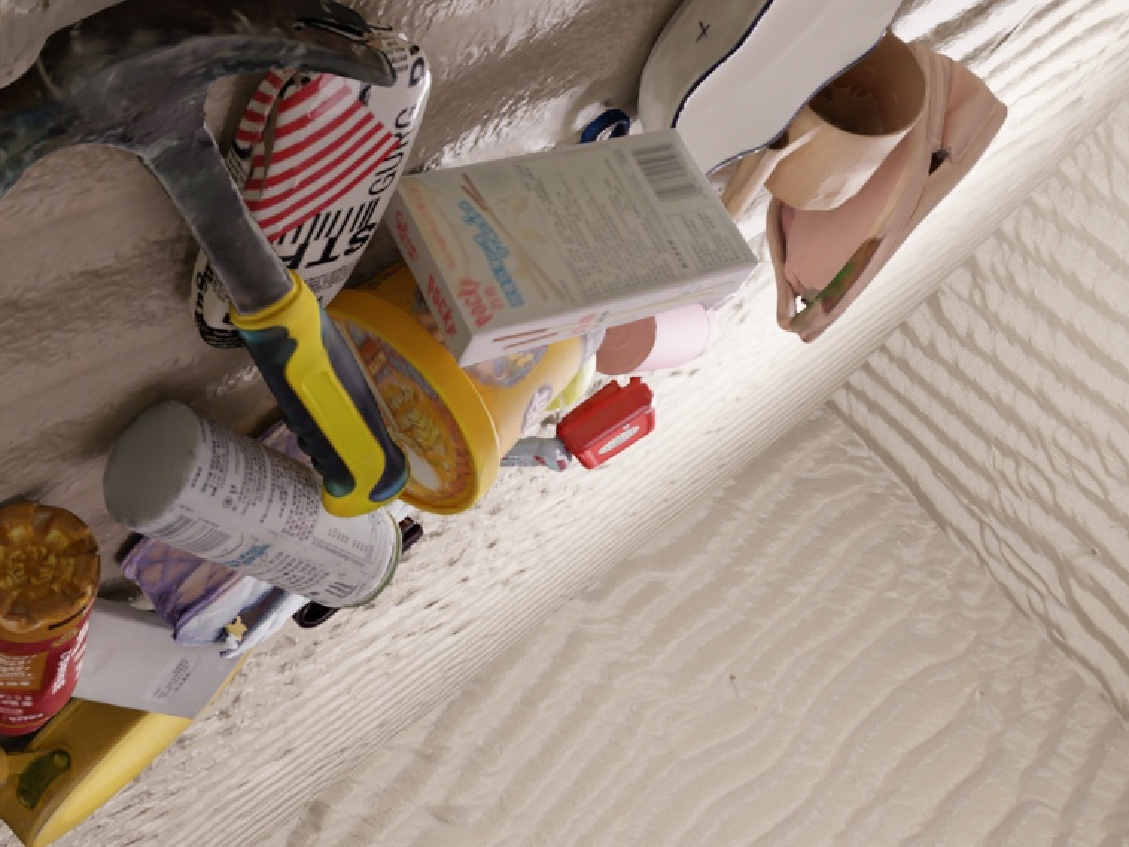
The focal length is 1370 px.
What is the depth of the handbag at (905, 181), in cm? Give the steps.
Edges: (985, 83), (777, 322)
Physical span ≈ 22.6 cm
Span in pixels = √((985 − 777)² + (322 − 83)²) = 317 px
Depth = focal length × physical span / span in pixels = 1370 × 22.6 / 317 = 97.7 cm
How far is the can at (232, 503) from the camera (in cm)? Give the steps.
Edges: (112, 445), (388, 582)
Physical span ≈ 14.3 cm
Span in pixels = √((388 − 112)² + (582 − 445)²) = 308 px
Depth = focal length × physical span / span in pixels = 1370 × 14.3 / 308 = 63.6 cm
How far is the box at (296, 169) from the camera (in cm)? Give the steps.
Edges: (374, 28), (232, 347)
Physical span ≈ 12.7 cm
Span in pixels = √((374 − 232)² + (347 − 28)²) = 349 px
Depth = focal length × physical span / span in pixels = 1370 × 12.7 / 349 = 49.9 cm
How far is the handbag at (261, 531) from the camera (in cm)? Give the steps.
Edges: (139, 416), (369, 602)
Physical span ≈ 16.5 cm
Span in pixels = √((369 − 139)² + (602 − 416)²) = 296 px
Depth = focal length × physical span / span in pixels = 1370 × 16.5 / 296 = 76.4 cm
